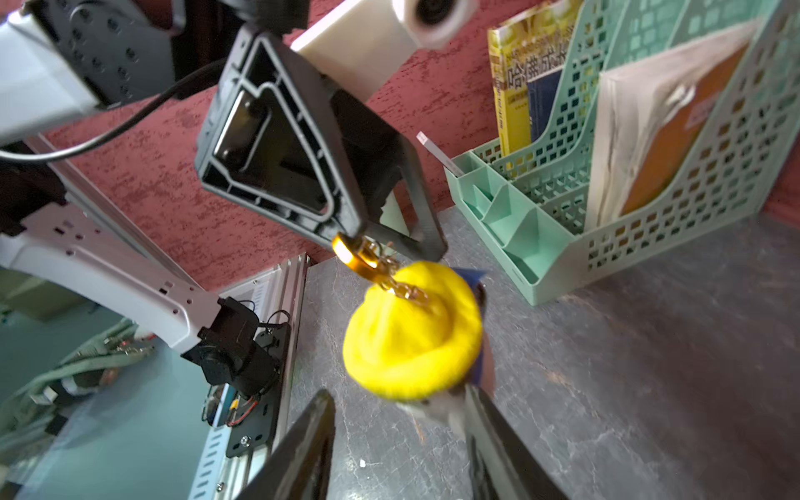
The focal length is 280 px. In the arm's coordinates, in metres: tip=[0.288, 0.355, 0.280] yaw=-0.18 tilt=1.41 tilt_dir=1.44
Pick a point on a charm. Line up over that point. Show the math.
Charm: pixel (411, 338)
Spot straight below the gripper: (396, 404)
Offset right in the image ~ 0.009 m
Offset up in the image ~ 0.017 m
Image right, in the arm's axes = (cos(yaw), sin(yaw)) = (cos(-0.18), sin(-0.18)) = (0.984, -0.179)
Image up, in the arm's axes = (-sin(yaw), cos(yaw)) = (0.179, 0.984)
Move = offset right * image right + offset up * image up = 0.009 * (0.984, -0.179) + 0.017 * (0.179, 0.984) = (0.012, 0.015) m
Goal = tip + move = (0.288, 0.355) + (0.012, 0.015) = (0.300, 0.370) m
Distance to move = sqrt(0.012**2 + 0.015**2) = 0.019 m
Lined up to begin with (within 0.02 m)? 0.019 < 0.02, so yes
